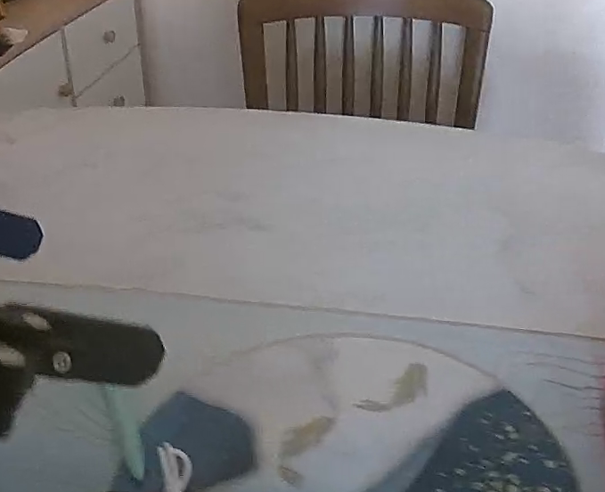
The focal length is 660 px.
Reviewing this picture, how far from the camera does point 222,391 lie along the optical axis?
1.217 feet

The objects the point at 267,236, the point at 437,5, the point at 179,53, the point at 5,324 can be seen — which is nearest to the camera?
the point at 5,324

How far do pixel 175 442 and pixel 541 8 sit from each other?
3.576ft

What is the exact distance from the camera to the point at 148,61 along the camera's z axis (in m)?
1.336

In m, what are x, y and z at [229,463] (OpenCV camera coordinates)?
(-0.038, 0.111, 0.329)

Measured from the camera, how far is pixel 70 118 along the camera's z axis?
0.697 metres

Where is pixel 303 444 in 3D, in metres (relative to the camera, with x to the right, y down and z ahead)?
(0.000, 0.103, 0.338)

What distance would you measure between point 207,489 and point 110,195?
31.5 centimetres

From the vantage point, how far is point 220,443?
339 millimetres

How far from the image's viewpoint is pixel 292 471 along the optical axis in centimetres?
32.3

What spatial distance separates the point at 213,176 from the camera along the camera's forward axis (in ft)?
1.891

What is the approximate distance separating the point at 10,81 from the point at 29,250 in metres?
0.721

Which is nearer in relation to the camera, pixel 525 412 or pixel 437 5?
pixel 525 412

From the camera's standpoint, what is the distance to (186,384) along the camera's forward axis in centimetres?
37.5

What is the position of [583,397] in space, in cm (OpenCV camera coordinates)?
(16.5, 8.5, 36.0)

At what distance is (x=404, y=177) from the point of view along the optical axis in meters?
0.569

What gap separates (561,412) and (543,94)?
3.318 ft

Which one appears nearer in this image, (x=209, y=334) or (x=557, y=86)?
(x=209, y=334)

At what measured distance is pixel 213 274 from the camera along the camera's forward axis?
1.509ft

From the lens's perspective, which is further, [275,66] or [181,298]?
[275,66]

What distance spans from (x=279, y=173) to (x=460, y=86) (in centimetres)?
72.9

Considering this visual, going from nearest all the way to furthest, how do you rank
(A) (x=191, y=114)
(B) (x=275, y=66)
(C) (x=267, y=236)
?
(C) (x=267, y=236), (A) (x=191, y=114), (B) (x=275, y=66)

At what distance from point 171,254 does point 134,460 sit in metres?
0.189
